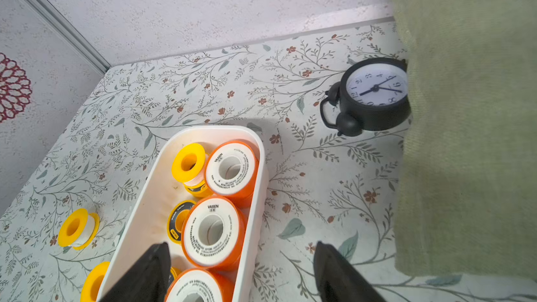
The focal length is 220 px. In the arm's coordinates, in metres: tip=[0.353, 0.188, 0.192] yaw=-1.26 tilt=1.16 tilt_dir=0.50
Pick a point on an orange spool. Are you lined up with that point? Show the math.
Orange spool: pixel (214, 225)
Spot straight below the gripper: (305, 291)
Gap right in the image ≈ -0.091 m
Gap up in the image ≈ 0.060 m
Image right, in the arm's axes = (cos(yaw), sin(yaw)) = (cos(-1.26), sin(-1.26)) = (0.306, -0.952)
Image up, in the arm's axes = (-sin(yaw), cos(yaw)) = (0.952, 0.306)
Move = gap right · image right + gap up · image up = -0.091 · (0.306, -0.952) + 0.060 · (0.952, 0.306) = (0.029, 0.105) m
New position = tip + move = (0.353, 0.188) + (0.029, 0.105) = (0.382, 0.293) m
Distance to move = √(0.029² + 0.105²) = 0.109 m
Lined up (within 0.02 m)? 0.109 ≥ 0.02, so no
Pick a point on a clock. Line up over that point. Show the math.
Clock: pixel (371, 91)
Spot straight below the gripper: (305, 291)
Gap right in the image ≈ 0.123 m
Gap up in the image ≈ 0.201 m
Image right, in the arm's axes = (cos(yaw), sin(yaw)) = (cos(-1.26), sin(-1.26)) = (0.306, -0.952)
Image up, in the arm's axes = (-sin(yaw), cos(yaw)) = (0.952, 0.306)
Move = gap right · image right + gap up · image up = 0.123 · (0.306, -0.952) + 0.201 · (0.952, 0.306) = (0.229, -0.056) m
New position = tip + move = (0.353, 0.188) + (0.229, -0.056) = (0.582, 0.132) m
Distance to move = √(0.229² + (-0.056)²) = 0.236 m
Lined up to begin with (within 0.02 m)? 0.236 ≥ 0.02, so no
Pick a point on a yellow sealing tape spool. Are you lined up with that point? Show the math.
Yellow sealing tape spool: pixel (72, 228)
Spot straight below the gripper: (305, 291)
Gap right in the image ≈ -0.376 m
Gap up in the image ≈ 0.087 m
Image right, in the arm's axes = (cos(yaw), sin(yaw)) = (cos(-1.26), sin(-1.26)) = (0.306, -0.952)
Image up, in the arm's axes = (-sin(yaw), cos(yaw)) = (0.952, 0.306)
Move = gap right · image right + gap up · image up = -0.376 · (0.306, -0.952) + 0.087 · (0.952, 0.306) = (-0.032, 0.385) m
New position = tip + move = (0.353, 0.188) + (-0.032, 0.385) = (0.321, 0.573) m
Distance to move = √((-0.032)² + 0.385²) = 0.386 m
Lined up (within 0.02 m)? 0.386 ≥ 0.02, so no
